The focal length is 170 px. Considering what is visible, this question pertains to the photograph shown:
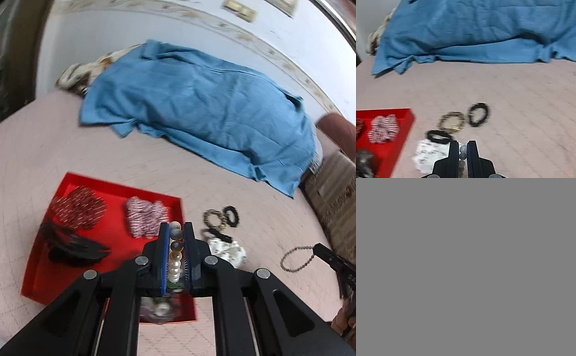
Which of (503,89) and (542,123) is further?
(503,89)

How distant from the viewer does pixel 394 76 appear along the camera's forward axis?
23.85 inches

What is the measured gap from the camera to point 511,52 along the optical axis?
0.52 metres

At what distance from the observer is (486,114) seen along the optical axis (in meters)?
0.35

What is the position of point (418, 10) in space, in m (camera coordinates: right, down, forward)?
(-0.209, -0.361, 0.682)

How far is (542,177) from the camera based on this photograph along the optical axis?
215 mm

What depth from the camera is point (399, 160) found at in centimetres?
29.9

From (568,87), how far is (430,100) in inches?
13.93

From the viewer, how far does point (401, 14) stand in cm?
73.4

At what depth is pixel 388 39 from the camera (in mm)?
676

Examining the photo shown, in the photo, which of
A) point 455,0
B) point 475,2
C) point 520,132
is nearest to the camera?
point 520,132

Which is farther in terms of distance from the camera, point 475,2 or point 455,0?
point 455,0

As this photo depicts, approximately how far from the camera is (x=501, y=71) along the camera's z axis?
1.538ft

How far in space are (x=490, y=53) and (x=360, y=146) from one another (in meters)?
0.47

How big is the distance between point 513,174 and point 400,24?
2.418 ft

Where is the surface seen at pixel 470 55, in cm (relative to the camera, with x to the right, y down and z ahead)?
(1.7, -11.4, 56.6)

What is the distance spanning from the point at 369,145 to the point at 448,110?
0.21m

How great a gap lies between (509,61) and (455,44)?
0.21 metres

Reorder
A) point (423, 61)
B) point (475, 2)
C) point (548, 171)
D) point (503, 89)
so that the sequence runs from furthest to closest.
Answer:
point (423, 61)
point (475, 2)
point (503, 89)
point (548, 171)

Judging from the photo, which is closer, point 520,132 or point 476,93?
point 520,132

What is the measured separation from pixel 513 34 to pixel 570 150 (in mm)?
394

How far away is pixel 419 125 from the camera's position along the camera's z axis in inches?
14.60

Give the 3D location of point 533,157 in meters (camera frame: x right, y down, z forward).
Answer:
(0.115, 0.114, 0.249)
